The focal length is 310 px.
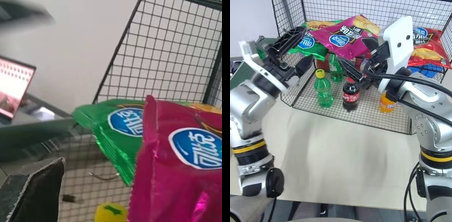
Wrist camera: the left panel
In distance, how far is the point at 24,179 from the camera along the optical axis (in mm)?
78

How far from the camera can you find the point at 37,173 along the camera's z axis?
83mm

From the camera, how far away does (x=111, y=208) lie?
265mm

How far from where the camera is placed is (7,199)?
7.1 cm

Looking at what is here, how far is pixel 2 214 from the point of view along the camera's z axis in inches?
2.61

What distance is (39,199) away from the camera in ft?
0.254

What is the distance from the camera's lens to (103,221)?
0.854ft
